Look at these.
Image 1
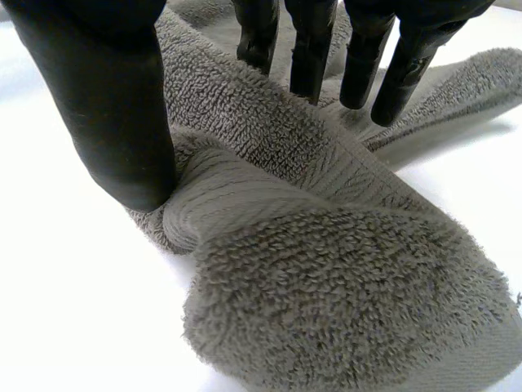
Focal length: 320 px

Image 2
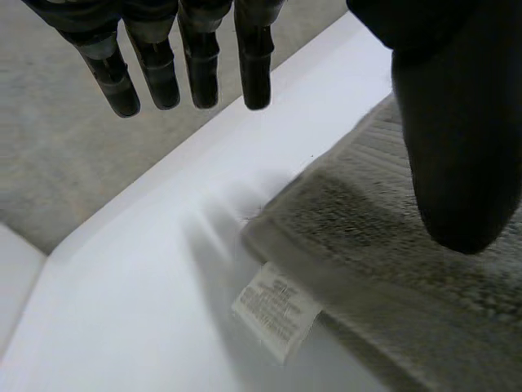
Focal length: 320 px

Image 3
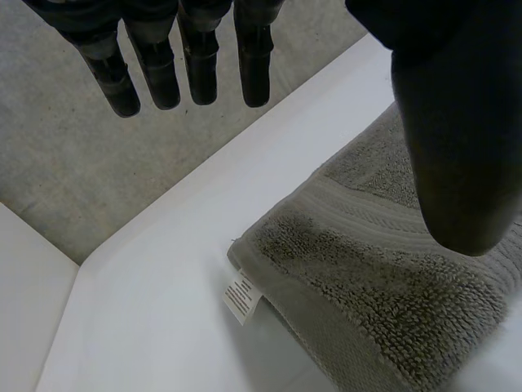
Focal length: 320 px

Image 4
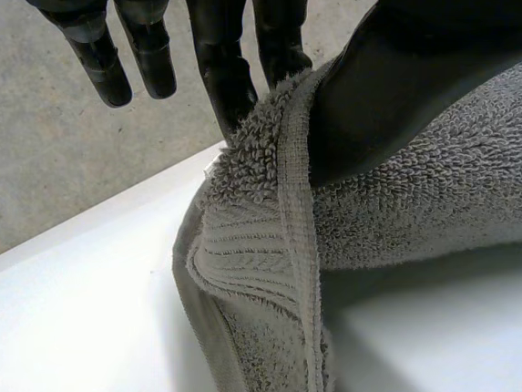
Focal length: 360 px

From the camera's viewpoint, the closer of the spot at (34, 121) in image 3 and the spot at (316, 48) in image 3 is the spot at (34, 121) in image 3.
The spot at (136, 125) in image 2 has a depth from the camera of 52.8 cm.
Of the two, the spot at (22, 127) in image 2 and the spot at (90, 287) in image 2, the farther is the spot at (22, 127) in image 2.
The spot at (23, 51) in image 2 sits 44.4 cm from the camera.
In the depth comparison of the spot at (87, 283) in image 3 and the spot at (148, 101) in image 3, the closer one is the spot at (87, 283) in image 3.
